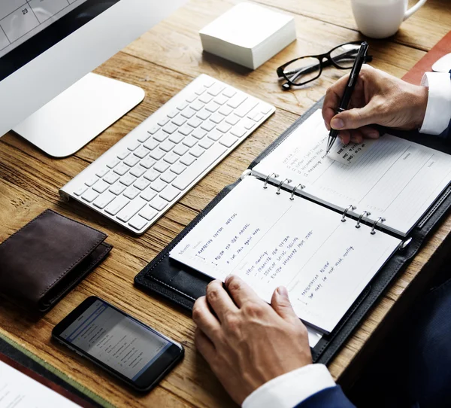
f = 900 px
1. Edge to edge, how wide is the smartphone, in metres?
0.054
2. How much distance lies between the white keyboard near (167, 153) and the smartphone near (118, 342), point to point, in metres?
0.247
